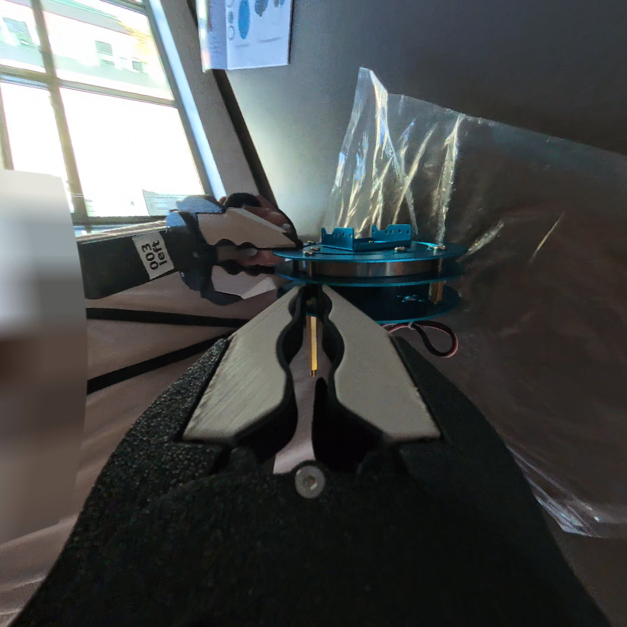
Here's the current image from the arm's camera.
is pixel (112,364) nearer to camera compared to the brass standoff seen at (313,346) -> nope
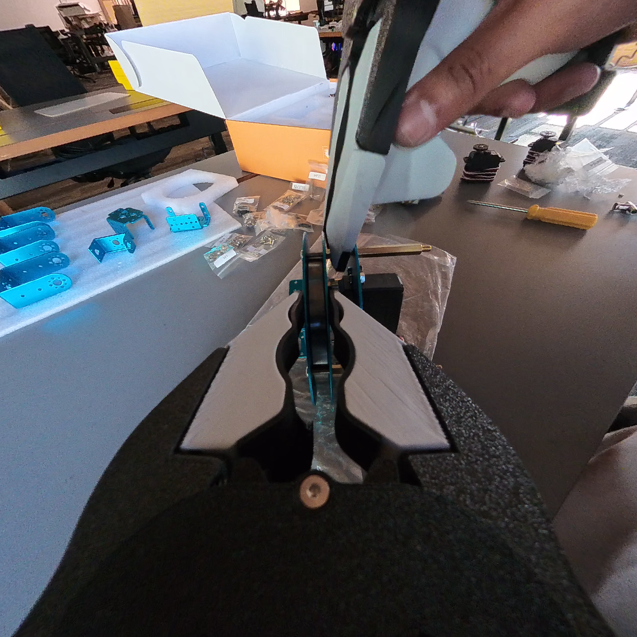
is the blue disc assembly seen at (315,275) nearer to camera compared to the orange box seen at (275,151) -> yep
